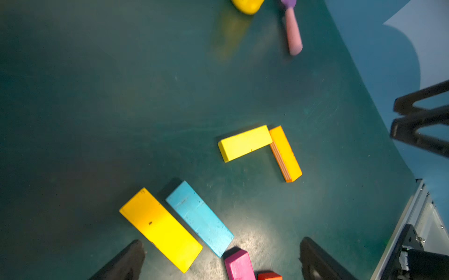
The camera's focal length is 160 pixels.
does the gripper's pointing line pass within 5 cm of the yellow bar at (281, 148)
no
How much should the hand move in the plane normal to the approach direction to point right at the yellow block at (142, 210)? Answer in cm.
left: 8.0 cm and down: 3.6 cm
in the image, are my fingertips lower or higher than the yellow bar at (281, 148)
lower
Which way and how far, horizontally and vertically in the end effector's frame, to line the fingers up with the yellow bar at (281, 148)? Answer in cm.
right: 9.4 cm and down: 2.5 cm
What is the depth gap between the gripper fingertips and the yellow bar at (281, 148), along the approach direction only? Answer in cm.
16.0 cm
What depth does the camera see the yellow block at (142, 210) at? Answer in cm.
15.8 cm
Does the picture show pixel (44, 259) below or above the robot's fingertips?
below
